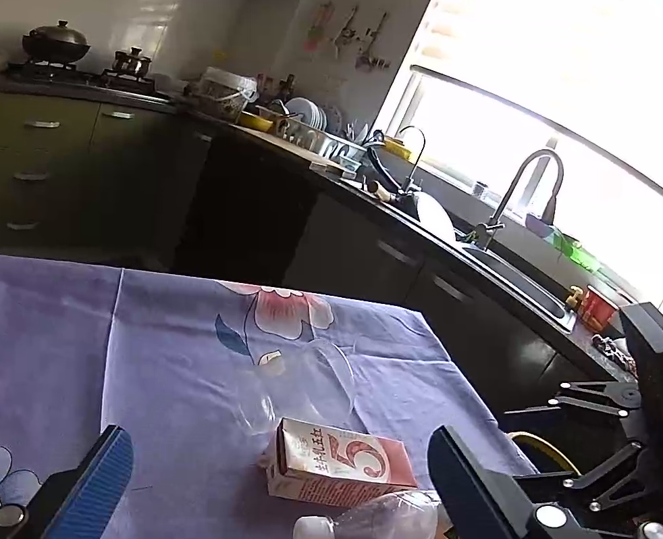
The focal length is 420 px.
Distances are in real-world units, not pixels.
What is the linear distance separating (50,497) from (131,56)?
79.52 inches

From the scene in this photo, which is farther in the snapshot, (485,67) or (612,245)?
(485,67)

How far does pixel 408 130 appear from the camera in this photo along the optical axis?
176.3 cm

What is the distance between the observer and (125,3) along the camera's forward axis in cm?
159.4

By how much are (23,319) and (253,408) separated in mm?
223

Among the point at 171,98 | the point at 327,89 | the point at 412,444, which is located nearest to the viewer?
the point at 412,444

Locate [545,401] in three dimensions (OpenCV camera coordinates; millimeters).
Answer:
(520, 292, 861)

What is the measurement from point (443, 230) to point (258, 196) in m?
0.627

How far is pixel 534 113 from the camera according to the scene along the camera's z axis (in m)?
1.441

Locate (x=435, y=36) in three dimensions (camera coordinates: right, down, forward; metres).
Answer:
(0.497, -1.067, 1.649)

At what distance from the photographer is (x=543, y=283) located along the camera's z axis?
1.356 m

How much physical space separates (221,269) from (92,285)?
1199 mm

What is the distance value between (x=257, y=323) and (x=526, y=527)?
417mm

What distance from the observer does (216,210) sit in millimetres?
1557

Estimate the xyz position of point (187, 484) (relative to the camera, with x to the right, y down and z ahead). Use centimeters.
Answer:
(-9.5, 14.4, 24.1)

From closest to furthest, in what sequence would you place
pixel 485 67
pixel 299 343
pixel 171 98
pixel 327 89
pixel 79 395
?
pixel 79 395 < pixel 299 343 < pixel 485 67 < pixel 171 98 < pixel 327 89

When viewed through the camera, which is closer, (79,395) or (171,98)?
(79,395)

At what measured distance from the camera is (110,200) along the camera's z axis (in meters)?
1.630

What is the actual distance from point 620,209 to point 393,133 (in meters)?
1.025

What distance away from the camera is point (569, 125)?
1.364 metres

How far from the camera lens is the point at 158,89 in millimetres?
1864

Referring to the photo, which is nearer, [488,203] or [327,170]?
[327,170]

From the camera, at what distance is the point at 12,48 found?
127.2cm
